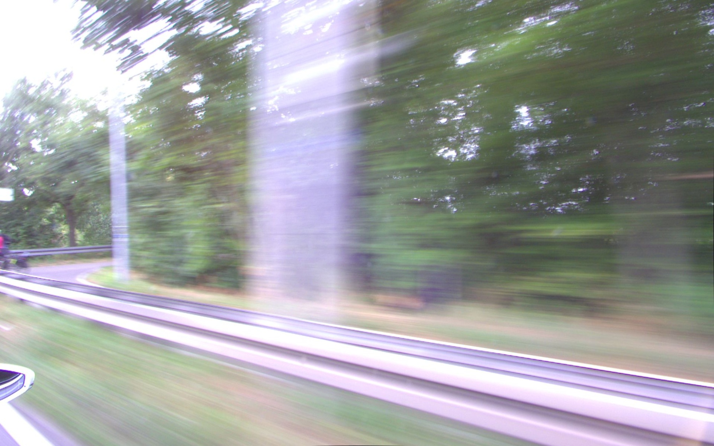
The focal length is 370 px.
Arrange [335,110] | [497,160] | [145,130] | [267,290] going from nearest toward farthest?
1. [335,110]
2. [267,290]
3. [145,130]
4. [497,160]

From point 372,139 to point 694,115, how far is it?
180 inches

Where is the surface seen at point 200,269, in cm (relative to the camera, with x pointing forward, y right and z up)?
(1086, -465, -114)

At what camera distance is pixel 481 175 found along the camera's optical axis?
34.9 ft

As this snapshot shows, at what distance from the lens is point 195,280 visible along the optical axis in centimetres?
1101

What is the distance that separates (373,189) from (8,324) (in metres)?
7.19

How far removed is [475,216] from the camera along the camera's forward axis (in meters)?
7.83

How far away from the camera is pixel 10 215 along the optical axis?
61.1ft

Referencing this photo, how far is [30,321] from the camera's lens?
5490 mm

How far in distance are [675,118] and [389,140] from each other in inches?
194

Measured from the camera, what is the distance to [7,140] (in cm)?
1663

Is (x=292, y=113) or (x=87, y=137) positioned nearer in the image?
(x=292, y=113)

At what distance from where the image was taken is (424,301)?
89.7ft

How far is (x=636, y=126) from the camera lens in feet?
19.3

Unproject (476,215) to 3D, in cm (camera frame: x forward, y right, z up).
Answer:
(809, 264, 31)

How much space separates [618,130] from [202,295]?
927cm

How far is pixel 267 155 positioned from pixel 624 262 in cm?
743

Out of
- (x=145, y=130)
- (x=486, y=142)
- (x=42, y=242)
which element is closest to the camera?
(x=145, y=130)

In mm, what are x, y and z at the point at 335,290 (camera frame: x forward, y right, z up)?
(7035, -423, -1124)

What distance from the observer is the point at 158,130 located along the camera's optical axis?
7668mm

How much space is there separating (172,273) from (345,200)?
39.7ft

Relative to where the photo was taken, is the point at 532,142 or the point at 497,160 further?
the point at 497,160

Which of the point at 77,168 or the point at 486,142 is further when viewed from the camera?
the point at 77,168
